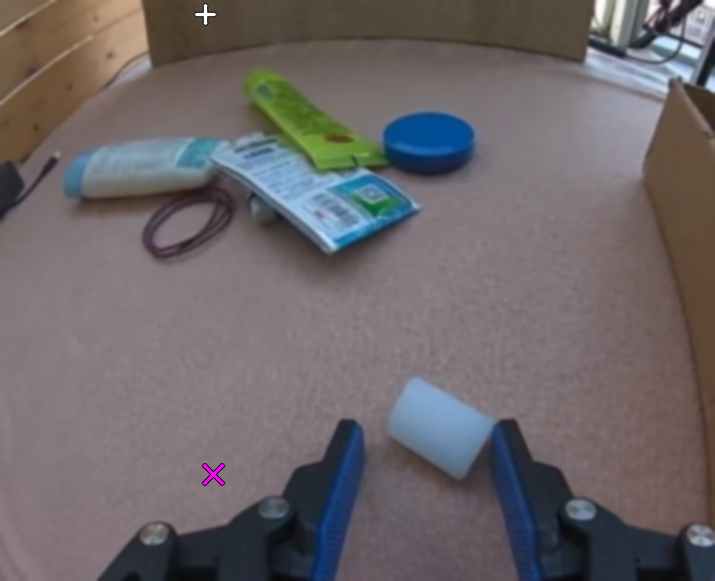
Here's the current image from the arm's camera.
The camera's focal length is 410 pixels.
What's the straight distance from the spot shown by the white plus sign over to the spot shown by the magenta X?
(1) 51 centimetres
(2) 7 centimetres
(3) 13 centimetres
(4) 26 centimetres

1

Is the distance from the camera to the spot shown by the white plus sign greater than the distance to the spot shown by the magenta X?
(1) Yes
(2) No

1

